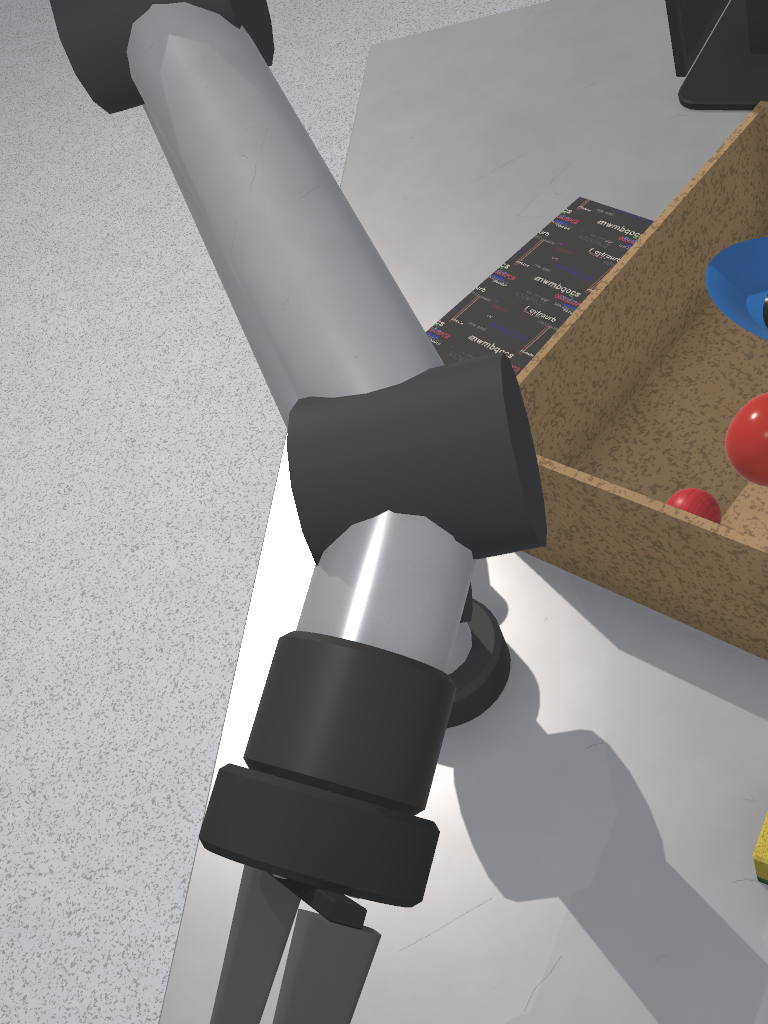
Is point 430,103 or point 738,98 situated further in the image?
point 430,103

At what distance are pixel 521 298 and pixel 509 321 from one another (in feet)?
0.097

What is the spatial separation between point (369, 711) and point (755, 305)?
0.629 meters

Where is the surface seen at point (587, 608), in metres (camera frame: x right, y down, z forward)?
(0.144, 0.068, 0.849)

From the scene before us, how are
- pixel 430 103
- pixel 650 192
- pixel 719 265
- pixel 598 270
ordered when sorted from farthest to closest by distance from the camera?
pixel 430 103 > pixel 650 192 > pixel 598 270 > pixel 719 265

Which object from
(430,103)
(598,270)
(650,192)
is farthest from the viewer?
(430,103)

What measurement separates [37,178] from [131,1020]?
223.9cm

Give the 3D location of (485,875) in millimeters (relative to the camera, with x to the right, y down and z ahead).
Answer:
(63, 225, 744)

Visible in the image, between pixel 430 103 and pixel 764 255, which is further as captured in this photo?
pixel 430 103

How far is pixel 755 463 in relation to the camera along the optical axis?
0.796 metres

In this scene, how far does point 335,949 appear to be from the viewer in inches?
13.39

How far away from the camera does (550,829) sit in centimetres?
75.0

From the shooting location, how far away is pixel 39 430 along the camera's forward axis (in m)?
2.369

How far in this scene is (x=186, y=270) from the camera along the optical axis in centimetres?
257.9

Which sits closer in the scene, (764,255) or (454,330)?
(764,255)

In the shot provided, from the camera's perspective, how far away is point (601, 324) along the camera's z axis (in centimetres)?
89.4

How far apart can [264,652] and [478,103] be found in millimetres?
723

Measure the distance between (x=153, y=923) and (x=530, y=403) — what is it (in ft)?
3.395

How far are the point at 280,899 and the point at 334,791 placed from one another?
0.301 feet

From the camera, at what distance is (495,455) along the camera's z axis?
39.8cm

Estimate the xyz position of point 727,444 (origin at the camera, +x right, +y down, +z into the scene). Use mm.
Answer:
(233, -46, 814)

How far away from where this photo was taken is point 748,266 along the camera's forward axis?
0.929 meters

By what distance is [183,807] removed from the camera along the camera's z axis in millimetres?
1686
